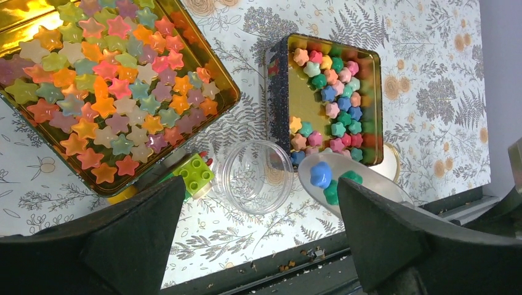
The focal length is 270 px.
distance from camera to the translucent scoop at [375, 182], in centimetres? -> 25.0 cm
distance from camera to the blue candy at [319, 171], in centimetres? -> 22.7 cm
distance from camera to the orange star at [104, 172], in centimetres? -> 26.0 cm
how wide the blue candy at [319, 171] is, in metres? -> 0.019 m
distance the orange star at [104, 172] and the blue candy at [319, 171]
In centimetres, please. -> 20.9 cm
